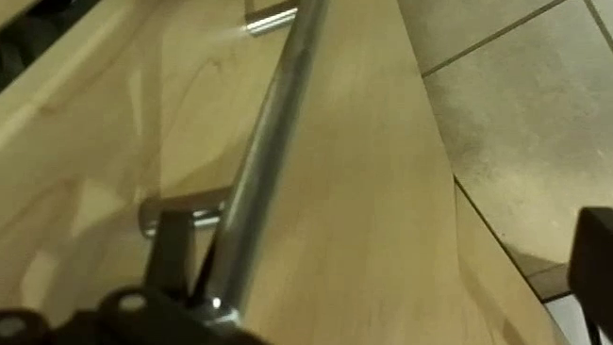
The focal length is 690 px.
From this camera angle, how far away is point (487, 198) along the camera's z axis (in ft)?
3.046

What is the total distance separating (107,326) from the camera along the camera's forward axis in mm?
108

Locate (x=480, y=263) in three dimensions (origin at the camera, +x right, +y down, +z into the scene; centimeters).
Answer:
(17.8, 9.3, 72.7)

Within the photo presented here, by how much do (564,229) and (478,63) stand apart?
268mm

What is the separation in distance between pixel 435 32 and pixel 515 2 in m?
0.091

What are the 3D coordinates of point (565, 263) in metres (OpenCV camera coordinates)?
(0.349, 0.123, 0.968)

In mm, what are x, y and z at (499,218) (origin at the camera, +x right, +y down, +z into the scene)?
(255, 61, 942)

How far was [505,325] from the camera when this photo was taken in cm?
70.3

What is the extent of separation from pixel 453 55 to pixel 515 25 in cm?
7.4

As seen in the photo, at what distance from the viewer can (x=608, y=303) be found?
150 millimetres

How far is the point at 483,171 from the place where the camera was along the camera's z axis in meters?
0.906

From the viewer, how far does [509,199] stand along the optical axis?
923 mm

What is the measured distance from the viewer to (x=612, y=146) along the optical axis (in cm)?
86.4

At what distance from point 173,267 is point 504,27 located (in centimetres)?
74.0

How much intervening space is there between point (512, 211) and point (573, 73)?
204mm

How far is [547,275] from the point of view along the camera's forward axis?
3.222ft

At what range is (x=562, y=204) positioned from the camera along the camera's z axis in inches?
36.08
